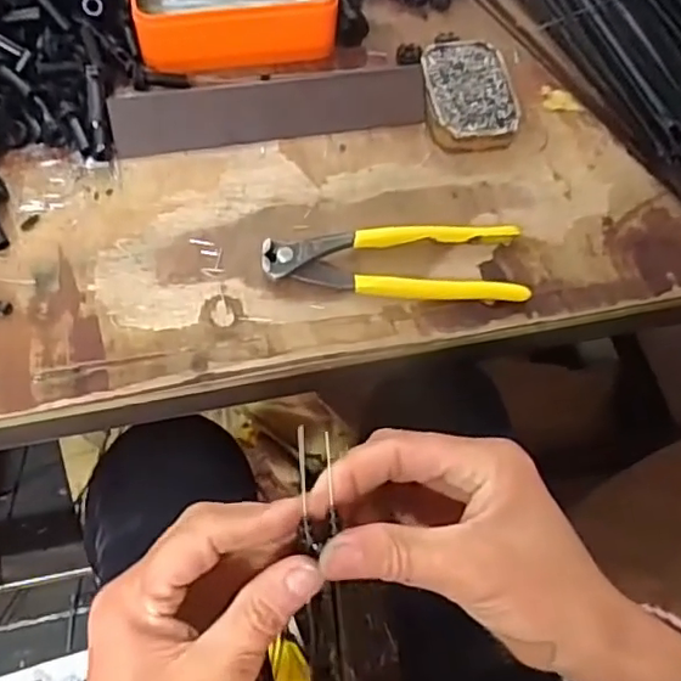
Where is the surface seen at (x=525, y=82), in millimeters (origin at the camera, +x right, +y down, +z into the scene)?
(137, -191, 512)

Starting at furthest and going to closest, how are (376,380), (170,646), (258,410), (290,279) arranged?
(258,410), (376,380), (290,279), (170,646)

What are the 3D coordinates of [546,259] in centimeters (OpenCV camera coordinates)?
(13.5, -5.3, 45.5)

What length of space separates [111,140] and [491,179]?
0.26m

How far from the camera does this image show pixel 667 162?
0.48m

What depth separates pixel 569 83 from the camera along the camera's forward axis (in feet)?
1.71

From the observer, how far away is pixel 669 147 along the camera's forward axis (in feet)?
1.59

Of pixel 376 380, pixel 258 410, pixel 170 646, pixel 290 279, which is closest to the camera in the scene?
pixel 170 646

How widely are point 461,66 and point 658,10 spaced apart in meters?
0.16

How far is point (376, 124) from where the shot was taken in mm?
493

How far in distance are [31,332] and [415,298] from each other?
0.23 metres

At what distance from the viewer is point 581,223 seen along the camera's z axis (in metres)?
0.47

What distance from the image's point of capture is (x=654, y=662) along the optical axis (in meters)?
0.27

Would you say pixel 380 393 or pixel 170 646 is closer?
pixel 170 646

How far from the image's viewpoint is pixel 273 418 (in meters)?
1.04

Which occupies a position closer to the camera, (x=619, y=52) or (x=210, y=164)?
(x=210, y=164)

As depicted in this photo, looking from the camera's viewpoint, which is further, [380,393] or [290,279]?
[380,393]

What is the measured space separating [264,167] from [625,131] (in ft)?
0.85

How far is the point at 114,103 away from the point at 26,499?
0.82 meters

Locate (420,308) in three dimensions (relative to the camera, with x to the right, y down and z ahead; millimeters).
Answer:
(50, -20, 432)

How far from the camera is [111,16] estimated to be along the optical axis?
1.631 ft

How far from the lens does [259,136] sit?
0.48 metres

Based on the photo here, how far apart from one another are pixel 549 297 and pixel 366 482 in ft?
0.74
